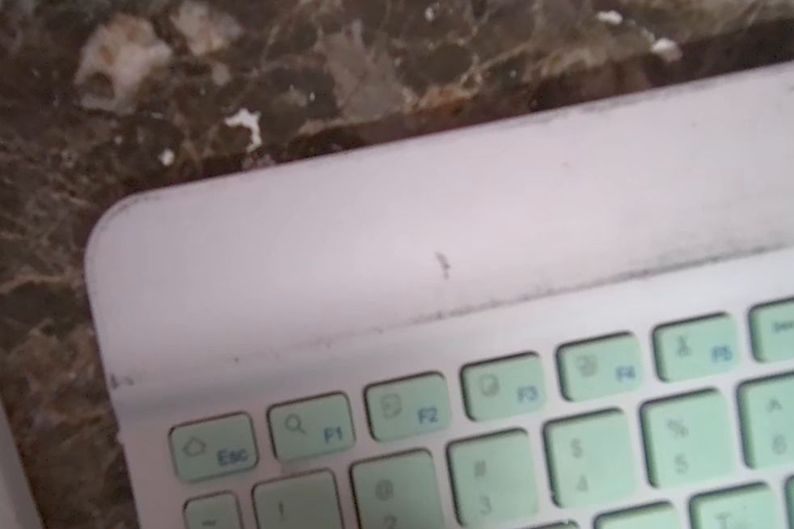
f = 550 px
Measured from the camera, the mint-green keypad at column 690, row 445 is 3 inches away.
